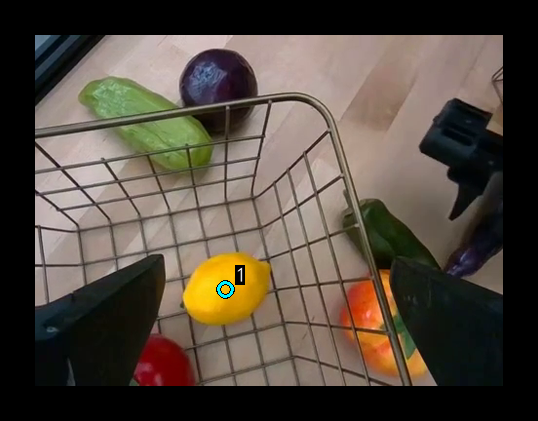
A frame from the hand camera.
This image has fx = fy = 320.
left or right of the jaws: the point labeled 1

left

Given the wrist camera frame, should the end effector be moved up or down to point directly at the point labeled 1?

down

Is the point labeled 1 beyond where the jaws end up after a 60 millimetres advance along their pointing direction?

yep

